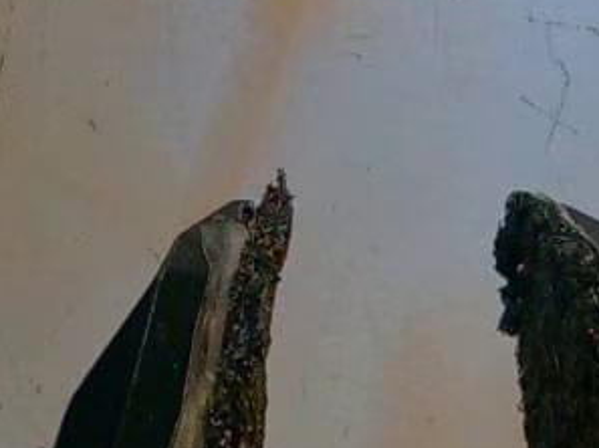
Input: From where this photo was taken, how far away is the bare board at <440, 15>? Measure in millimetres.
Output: 184mm
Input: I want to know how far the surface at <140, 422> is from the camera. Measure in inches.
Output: 3.0in
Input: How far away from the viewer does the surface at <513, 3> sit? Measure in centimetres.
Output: 18.4cm
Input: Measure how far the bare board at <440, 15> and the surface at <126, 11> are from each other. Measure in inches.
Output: 2.8in
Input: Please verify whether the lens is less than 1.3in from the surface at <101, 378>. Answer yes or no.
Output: No
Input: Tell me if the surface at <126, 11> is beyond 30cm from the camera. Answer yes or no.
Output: No
